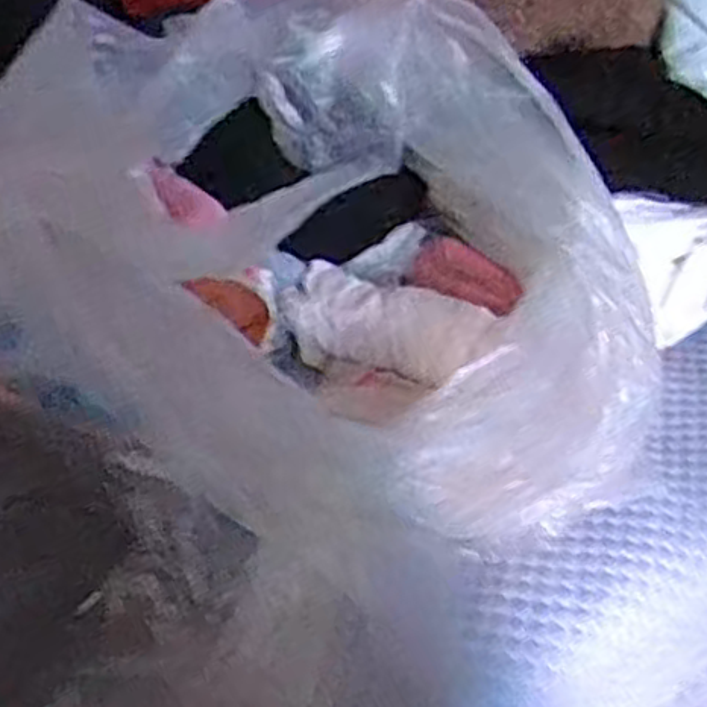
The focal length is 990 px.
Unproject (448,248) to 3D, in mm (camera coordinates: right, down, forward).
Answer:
(80, -89, 844)

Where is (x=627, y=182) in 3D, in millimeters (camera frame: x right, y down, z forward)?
(217, -135, 798)

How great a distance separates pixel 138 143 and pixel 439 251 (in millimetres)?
282

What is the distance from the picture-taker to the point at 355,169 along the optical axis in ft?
2.321

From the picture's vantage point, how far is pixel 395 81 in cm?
68.8

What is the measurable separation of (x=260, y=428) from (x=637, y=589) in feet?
0.942

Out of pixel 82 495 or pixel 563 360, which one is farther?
pixel 563 360

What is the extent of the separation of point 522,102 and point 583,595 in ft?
1.118

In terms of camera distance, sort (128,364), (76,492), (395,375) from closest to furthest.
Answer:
(76,492)
(128,364)
(395,375)

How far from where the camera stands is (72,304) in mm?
567

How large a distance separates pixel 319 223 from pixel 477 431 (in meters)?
0.266

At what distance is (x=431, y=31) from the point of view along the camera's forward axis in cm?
70.4

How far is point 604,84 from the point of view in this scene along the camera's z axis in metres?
0.796

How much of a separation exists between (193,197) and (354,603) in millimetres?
375

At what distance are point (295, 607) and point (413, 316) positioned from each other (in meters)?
0.269

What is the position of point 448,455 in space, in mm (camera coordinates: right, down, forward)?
(61, 67, 646)

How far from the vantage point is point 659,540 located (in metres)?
0.691

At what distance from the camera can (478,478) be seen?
0.652 meters

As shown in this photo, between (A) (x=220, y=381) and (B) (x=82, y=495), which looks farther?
(A) (x=220, y=381)

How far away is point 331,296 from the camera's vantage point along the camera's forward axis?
0.784m

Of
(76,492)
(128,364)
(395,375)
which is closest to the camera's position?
(76,492)

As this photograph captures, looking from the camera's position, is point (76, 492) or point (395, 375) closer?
point (76, 492)

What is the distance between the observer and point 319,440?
593mm
